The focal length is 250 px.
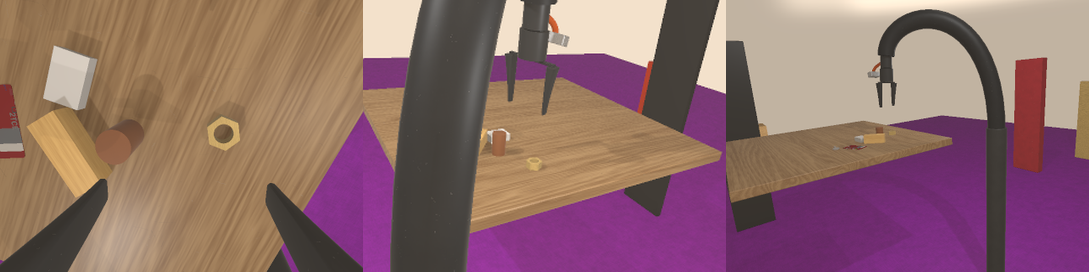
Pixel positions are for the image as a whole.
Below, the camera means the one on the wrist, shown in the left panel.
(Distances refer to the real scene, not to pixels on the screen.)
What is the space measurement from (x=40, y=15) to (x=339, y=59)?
31.0cm

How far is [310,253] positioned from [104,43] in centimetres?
25.8

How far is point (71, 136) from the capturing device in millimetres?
259

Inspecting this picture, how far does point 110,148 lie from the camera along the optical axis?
0.769ft

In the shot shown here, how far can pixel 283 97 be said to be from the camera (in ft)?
0.872

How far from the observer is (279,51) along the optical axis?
0.255 m

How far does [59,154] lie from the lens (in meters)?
0.262

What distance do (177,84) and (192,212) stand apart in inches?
5.94

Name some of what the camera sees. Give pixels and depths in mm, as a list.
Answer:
- cylinder (119, 141): 233 mm
- nut (228, 140): 270 mm
- block (69, 149): 260 mm

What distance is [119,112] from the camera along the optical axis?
0.283 m

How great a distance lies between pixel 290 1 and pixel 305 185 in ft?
0.640

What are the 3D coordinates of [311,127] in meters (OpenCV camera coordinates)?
(0.140, -0.009, 0.271)

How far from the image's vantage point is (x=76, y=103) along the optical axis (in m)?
0.264

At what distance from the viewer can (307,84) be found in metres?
0.261

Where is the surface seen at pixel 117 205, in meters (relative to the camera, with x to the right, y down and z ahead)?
(-0.078, 0.085, 0.311)
